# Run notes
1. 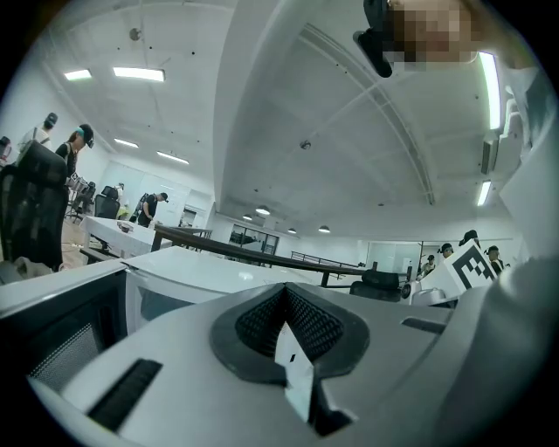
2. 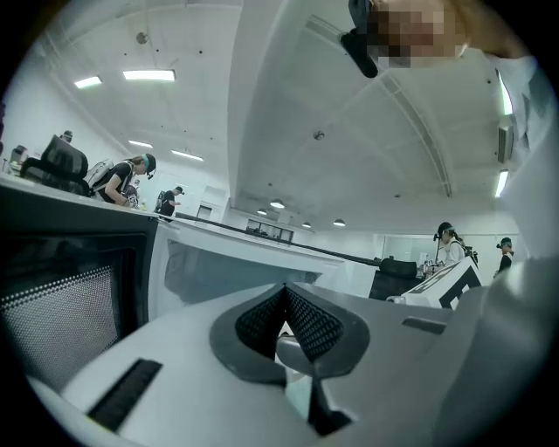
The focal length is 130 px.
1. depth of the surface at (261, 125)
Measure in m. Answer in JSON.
{"estimate_m": 2.56}
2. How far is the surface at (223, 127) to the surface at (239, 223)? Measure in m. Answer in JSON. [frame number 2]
{"estimate_m": 4.35}
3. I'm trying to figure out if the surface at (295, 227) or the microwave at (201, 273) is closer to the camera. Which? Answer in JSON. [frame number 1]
{"estimate": "microwave at (201, 273)"}
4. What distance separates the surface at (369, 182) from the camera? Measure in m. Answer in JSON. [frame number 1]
{"estimate_m": 3.32}
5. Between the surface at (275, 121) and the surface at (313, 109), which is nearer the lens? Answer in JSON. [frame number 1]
{"estimate": "surface at (313, 109)"}
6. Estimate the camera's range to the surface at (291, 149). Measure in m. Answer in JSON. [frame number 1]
{"estimate_m": 2.91}
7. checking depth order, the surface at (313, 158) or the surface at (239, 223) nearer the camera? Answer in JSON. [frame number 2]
{"estimate": "surface at (313, 158)"}
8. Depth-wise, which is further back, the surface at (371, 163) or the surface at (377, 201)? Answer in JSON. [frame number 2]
{"estimate": "surface at (377, 201)"}
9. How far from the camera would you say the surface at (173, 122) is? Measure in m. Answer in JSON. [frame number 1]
{"estimate_m": 2.52}
